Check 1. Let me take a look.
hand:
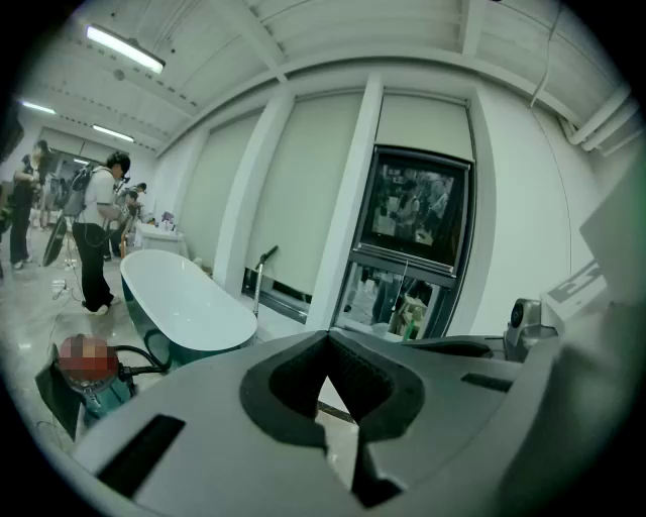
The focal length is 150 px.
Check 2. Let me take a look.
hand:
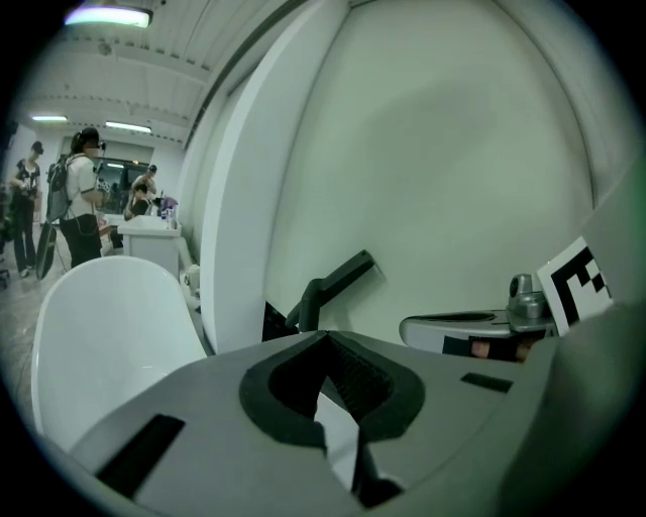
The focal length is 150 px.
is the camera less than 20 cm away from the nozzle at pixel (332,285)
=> No
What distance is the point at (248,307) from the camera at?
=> ~50.1 cm
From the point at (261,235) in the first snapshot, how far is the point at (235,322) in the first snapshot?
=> ~71.8 cm
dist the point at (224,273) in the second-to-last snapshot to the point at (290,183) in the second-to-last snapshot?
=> ~93.9 cm
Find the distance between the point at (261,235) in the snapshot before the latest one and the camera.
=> ~124.3 cm
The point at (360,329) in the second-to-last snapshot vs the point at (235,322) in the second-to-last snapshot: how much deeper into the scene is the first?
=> ~31.4 cm
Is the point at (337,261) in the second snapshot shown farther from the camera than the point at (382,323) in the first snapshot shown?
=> No
